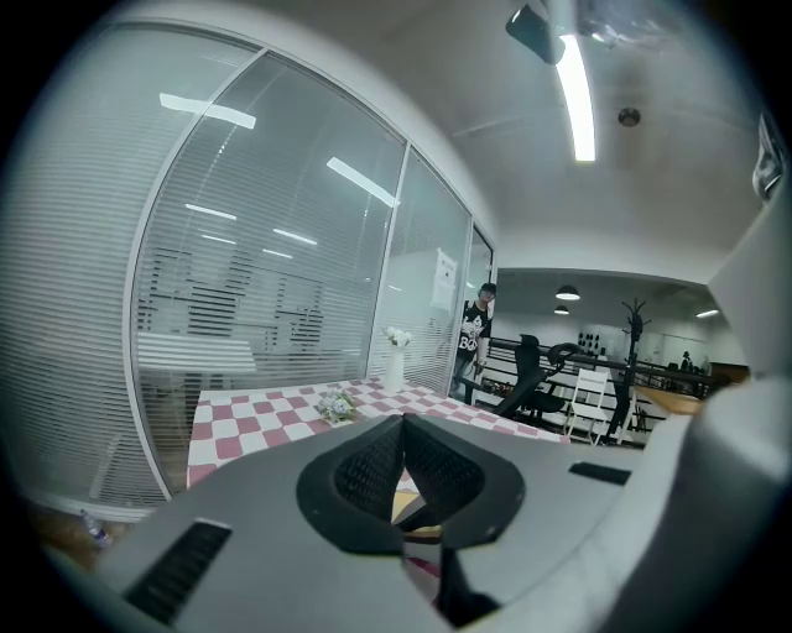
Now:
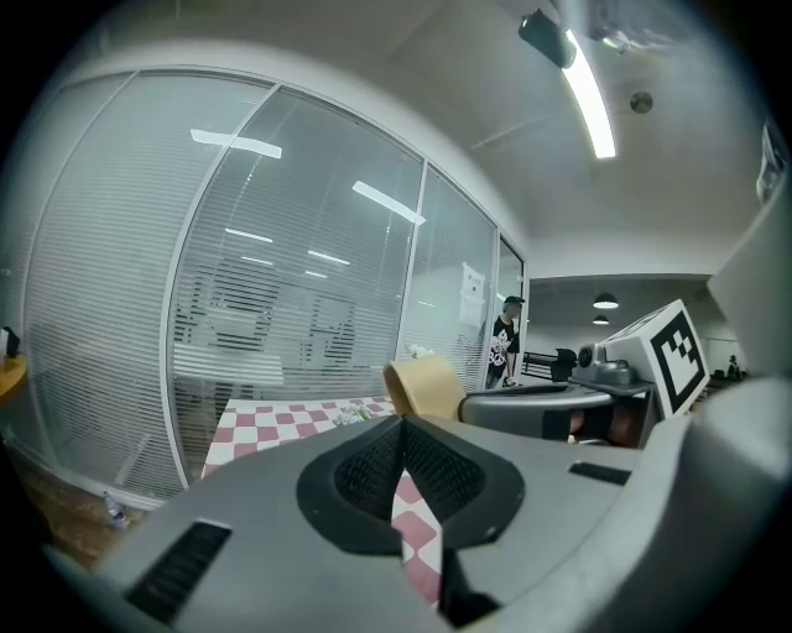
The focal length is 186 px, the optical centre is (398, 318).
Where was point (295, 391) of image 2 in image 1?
[267, 378]
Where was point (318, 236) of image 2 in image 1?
[293, 217]
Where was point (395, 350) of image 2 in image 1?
[371, 333]
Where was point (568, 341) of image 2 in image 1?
[530, 328]
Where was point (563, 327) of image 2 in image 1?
[525, 314]
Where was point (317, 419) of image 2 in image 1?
[297, 406]
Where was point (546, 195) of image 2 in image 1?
[520, 189]
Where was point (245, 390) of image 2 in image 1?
[215, 379]
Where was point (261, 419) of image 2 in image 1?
[239, 410]
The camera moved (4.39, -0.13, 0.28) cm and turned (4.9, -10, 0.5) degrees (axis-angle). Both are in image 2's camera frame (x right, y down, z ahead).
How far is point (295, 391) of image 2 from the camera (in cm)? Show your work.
Same point in image 1: (267, 378)
Lens distortion: too large to triangulate
Estimated depth ≈ 73.0 cm
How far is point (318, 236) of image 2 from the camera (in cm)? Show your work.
Same point in image 1: (293, 217)
Lens distortion: too large to triangulate
Estimated depth ≈ 77.0 cm
